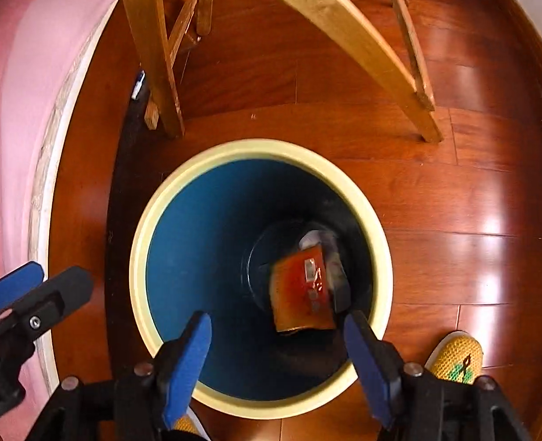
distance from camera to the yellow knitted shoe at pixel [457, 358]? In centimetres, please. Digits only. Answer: 30.2
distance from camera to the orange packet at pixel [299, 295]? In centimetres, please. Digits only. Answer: 33.1
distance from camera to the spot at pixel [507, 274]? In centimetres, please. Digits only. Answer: 32.9
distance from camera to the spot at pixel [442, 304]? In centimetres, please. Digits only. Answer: 36.4
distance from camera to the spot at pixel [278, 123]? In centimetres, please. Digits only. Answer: 48.3
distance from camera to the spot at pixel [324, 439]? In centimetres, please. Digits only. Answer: 38.1
